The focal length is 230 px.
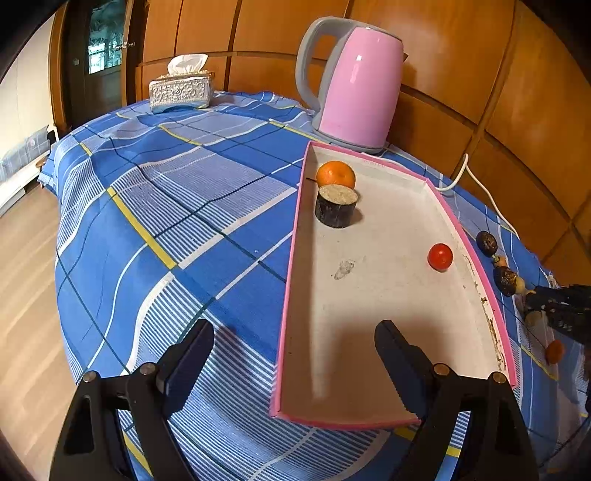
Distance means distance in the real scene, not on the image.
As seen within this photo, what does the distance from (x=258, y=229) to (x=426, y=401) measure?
166mm

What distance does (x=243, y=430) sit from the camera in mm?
99

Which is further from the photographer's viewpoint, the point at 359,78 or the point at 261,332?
the point at 359,78

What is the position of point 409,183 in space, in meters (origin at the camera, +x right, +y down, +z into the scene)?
(0.169, -0.107, 0.286)

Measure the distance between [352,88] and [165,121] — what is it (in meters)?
0.385

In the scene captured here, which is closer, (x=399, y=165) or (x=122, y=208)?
(x=122, y=208)

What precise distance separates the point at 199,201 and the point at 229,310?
0.389 feet

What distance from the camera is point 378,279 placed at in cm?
17.3

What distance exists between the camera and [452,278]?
0.191 m

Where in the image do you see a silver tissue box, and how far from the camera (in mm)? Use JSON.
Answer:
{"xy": [181, 90], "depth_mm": 405}

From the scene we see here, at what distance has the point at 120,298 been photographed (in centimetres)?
14.0

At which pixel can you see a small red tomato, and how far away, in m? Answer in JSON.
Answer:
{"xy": [440, 256], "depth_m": 0.182}

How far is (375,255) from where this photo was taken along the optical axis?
0.191 m

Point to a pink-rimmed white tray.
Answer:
(388, 315)

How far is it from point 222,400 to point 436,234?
272 millimetres

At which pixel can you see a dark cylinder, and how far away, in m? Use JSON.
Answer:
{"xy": [336, 205], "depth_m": 0.186}

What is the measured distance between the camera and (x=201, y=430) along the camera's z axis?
9.5 cm

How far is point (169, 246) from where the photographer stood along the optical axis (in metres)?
0.158

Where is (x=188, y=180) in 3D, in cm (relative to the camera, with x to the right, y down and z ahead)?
(-11.6, -8.6, 22.3)

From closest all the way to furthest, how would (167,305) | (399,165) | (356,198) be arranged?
(167,305)
(356,198)
(399,165)

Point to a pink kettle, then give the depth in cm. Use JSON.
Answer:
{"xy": [358, 85], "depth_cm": 27.5}

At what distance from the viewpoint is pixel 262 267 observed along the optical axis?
161 millimetres
